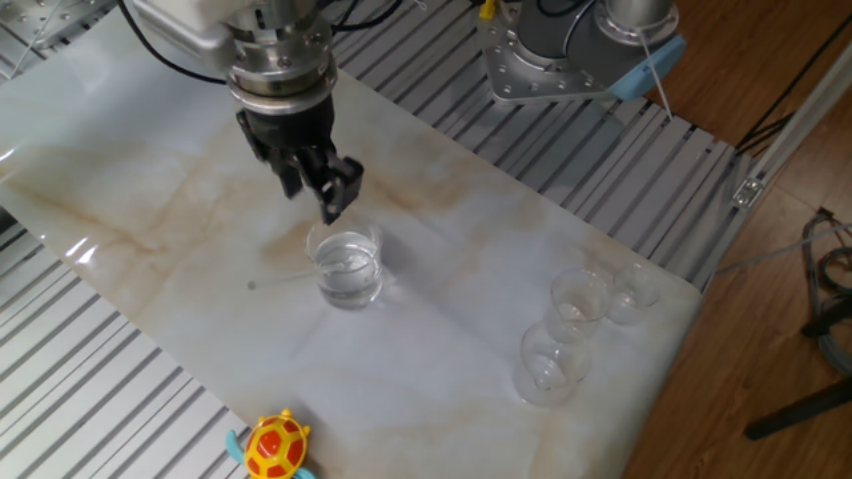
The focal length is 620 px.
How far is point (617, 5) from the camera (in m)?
0.80
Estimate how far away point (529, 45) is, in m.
0.99
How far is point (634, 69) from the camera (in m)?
0.86
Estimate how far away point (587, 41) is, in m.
0.89
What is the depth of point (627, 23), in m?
0.81
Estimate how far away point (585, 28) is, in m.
0.89
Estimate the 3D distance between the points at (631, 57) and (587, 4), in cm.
11.0
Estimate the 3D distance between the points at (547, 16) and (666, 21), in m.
0.18
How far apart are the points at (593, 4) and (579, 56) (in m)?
0.07
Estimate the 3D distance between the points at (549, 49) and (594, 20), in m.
0.12
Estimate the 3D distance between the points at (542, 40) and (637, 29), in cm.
18.4
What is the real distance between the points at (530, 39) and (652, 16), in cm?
23.0
